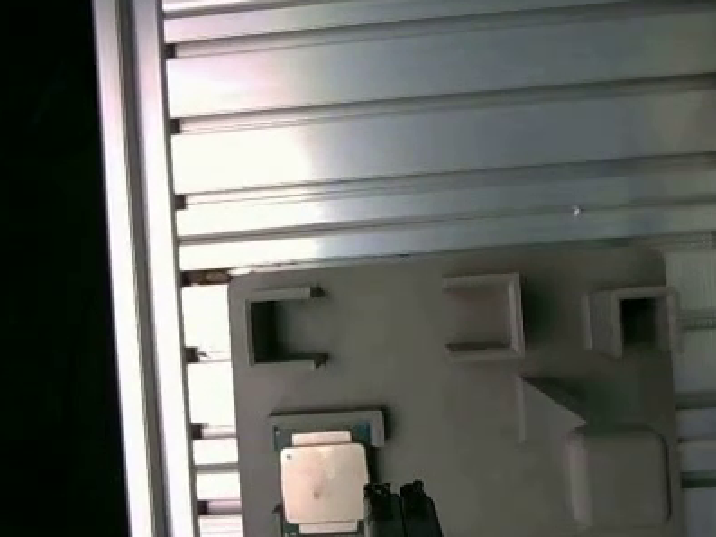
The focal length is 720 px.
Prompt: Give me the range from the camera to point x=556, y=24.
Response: Looks like 0.361 m.

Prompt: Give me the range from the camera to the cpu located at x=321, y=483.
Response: Looks like 0.343 m.

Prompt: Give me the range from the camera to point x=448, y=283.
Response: Looks like 0.329 m.

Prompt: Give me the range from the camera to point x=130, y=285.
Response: Looks like 0.371 m.

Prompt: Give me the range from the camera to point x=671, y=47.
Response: Looks like 0.357 m.

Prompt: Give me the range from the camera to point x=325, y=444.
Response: Looks like 0.344 m.

